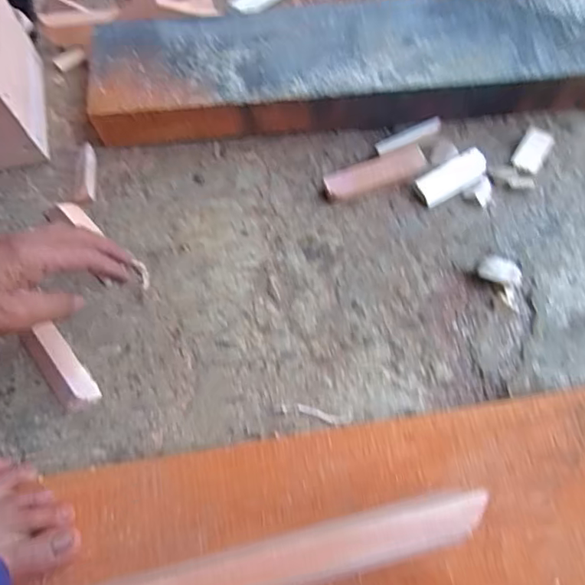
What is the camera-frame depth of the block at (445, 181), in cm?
58.4
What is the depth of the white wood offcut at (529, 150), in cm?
58.7
